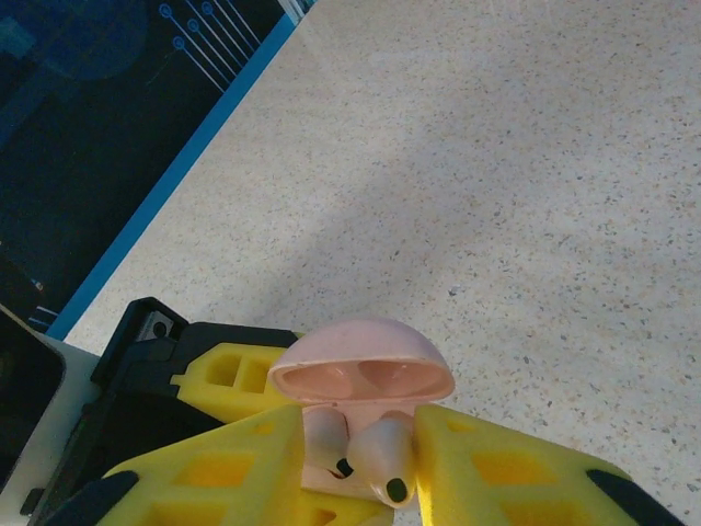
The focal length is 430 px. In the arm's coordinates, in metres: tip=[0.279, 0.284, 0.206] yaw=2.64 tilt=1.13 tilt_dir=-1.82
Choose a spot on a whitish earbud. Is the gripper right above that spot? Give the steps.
Whitish earbud: at (378, 453)
Where the gripper would land: (364, 429)
Gap right in the picture ≈ 0.003 m
Gap up in the picture ≈ -0.005 m
Picture right, in the arm's axes = (cos(yaw), sin(yaw)) = (cos(2.64), sin(2.64)) = (-0.877, 0.481)
Picture up, in the arm's axes = (-sin(yaw), cos(yaw)) = (-0.481, -0.877)
Move = gap right × picture right + gap up × picture up = 0.003 × (-0.877, 0.481) + (-0.005) × (-0.481, -0.877) = (0.000, 0.006) m
New position = tip + move = (0.279, 0.284) + (0.000, 0.006) = (0.279, 0.290) m
Distance to move = √(0.000² + 0.006²) = 0.006 m
Lined up (within 0.02 m)? 0.006 < 0.02, so yes
